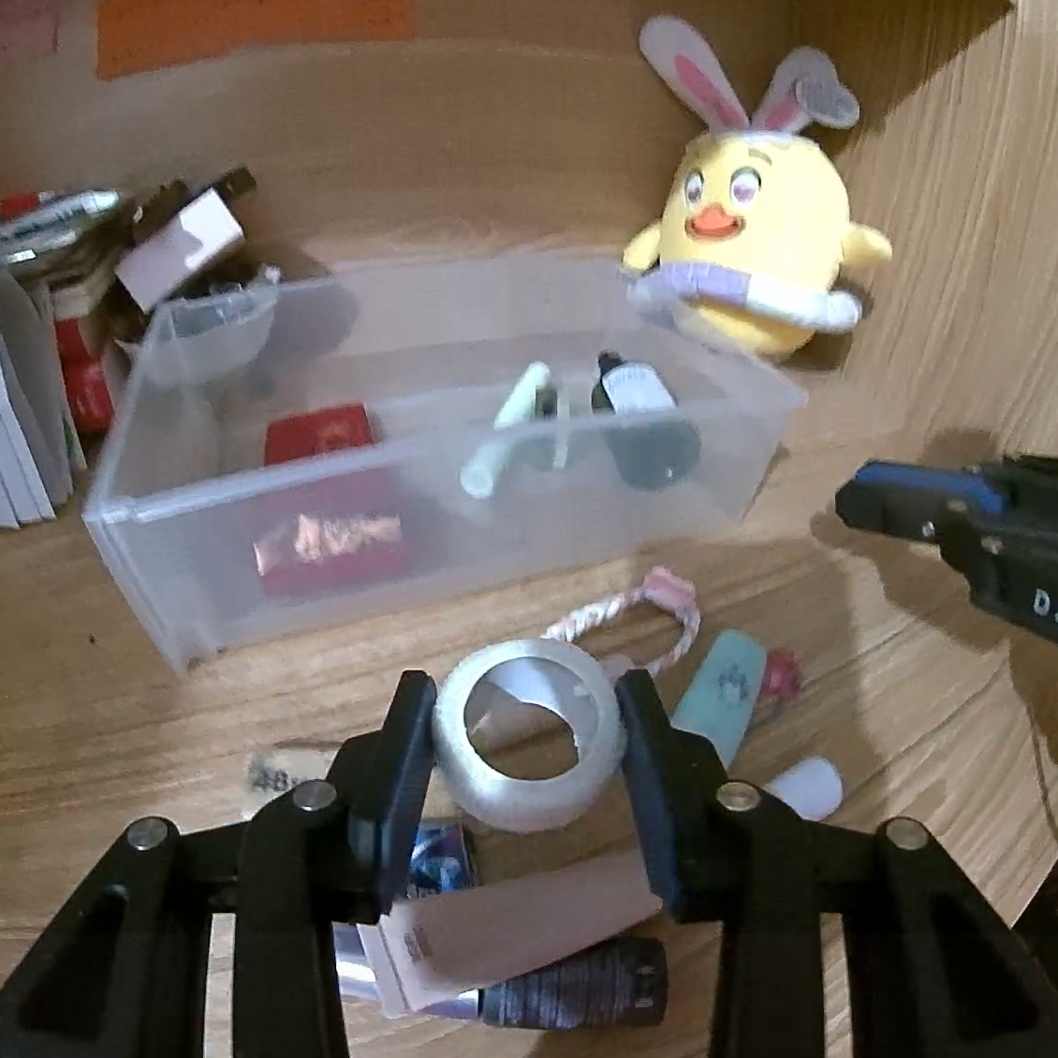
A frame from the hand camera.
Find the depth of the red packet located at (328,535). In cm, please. About 16.9 cm.
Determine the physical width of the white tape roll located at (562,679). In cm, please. Probably around 3.5 cm.
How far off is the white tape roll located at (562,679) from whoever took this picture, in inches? Around 4.6 in.
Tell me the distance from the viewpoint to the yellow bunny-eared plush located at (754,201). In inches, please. 12.3 in.
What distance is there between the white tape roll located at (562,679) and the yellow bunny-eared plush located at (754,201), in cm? The distance is about 35.1 cm.
